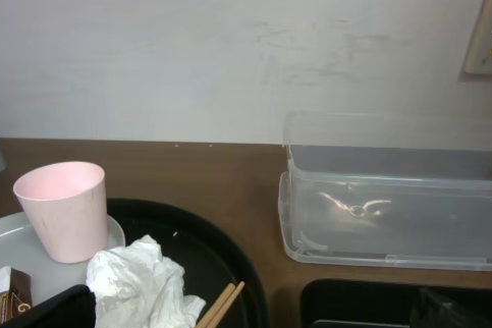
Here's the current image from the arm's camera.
For the grey-white plate at (1, 244) versus the pink cup at (66, 219), closer to the camera is the pink cup.
The real-world length of the pink cup at (66, 219) comes to approximately 3.9 inches.
Between the grey-white plate at (1, 244) and the pink cup at (66, 219), the distance is 4.8 inches.
